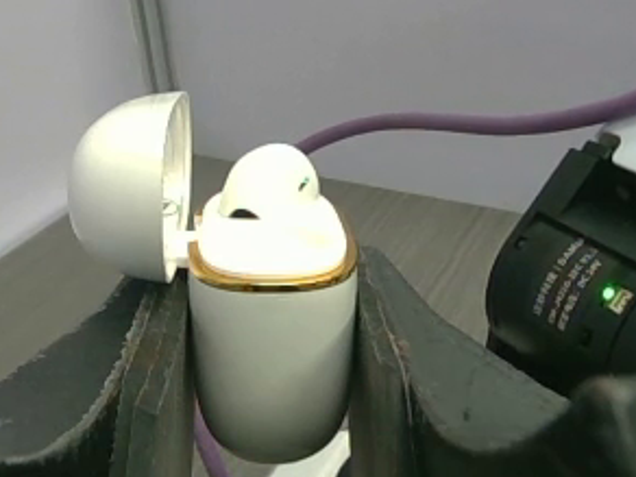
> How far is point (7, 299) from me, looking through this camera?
Around 77.2 centimeters.
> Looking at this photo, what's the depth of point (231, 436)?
Around 11.7 centimeters.
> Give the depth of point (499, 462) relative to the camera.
Around 4.3 centimeters.
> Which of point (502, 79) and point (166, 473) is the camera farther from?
Point (502, 79).
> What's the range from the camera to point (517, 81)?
Around 81.5 centimeters.
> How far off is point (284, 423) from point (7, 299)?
Around 71.4 centimeters.
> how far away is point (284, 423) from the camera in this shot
Around 11.4 centimeters.
